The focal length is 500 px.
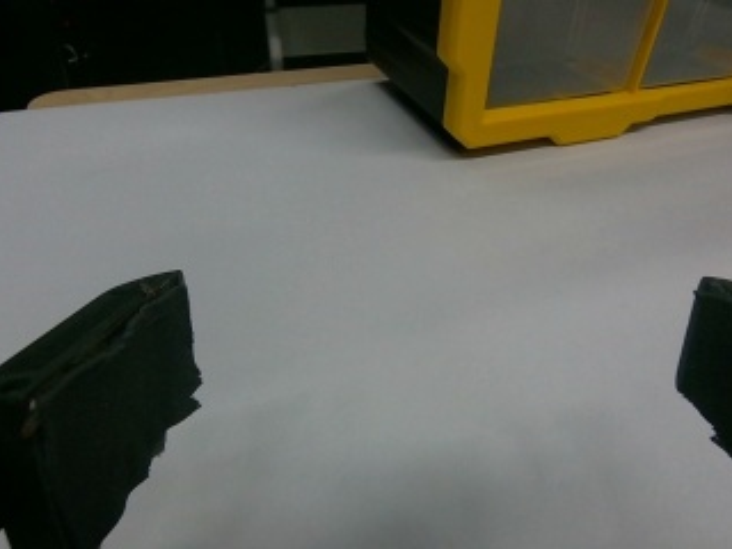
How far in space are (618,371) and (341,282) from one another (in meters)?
0.112

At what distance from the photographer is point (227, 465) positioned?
0.485ft

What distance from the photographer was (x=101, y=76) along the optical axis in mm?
1281

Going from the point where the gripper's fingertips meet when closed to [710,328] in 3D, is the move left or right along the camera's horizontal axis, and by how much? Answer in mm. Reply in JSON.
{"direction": "right", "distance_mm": 42}

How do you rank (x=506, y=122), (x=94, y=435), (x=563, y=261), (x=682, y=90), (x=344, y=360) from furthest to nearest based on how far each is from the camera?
(x=682, y=90)
(x=506, y=122)
(x=563, y=261)
(x=344, y=360)
(x=94, y=435)

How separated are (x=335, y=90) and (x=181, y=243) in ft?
0.667

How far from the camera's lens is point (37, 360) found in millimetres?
65

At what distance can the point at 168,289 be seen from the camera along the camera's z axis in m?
0.083

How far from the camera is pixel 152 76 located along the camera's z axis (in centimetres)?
133.2

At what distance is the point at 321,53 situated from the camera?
4.871ft

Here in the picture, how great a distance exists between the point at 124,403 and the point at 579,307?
176mm

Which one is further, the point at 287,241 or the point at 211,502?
the point at 287,241

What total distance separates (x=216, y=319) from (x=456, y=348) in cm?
9.2

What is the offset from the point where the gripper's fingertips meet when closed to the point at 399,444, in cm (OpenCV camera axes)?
(-0.5, 4.5, 3.9)

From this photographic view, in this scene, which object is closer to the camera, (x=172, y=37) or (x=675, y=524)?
(x=675, y=524)

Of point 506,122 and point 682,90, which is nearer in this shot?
point 506,122

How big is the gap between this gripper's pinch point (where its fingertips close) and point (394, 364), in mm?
68

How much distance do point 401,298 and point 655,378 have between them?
0.098 m

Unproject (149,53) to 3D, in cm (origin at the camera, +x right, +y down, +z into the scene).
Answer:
(-55.5, -57.0, 130.2)

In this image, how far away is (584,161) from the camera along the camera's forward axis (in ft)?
0.974

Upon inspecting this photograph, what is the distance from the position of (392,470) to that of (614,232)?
168mm

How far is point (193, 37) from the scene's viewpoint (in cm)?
132.1

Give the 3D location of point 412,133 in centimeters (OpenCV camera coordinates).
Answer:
(3.1, -9.1, 32.1)

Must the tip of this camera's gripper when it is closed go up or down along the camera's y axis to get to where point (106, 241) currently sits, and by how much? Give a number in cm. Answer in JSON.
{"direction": "up", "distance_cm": 2.3}

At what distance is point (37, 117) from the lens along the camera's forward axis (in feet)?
1.088

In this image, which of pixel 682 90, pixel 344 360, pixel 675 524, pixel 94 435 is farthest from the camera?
pixel 682 90

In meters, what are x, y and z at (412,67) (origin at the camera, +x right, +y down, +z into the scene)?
(0.030, -0.130, 0.310)
